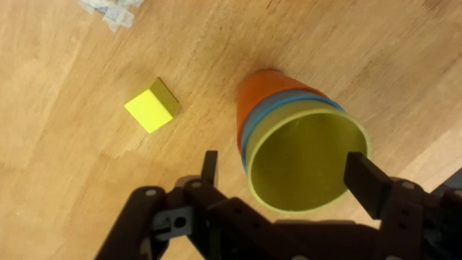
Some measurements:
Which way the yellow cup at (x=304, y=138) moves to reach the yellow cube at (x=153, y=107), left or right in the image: left.
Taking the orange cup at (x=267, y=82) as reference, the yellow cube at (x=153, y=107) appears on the left side in the photo.
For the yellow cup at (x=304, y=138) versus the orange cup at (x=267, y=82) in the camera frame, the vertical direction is down.
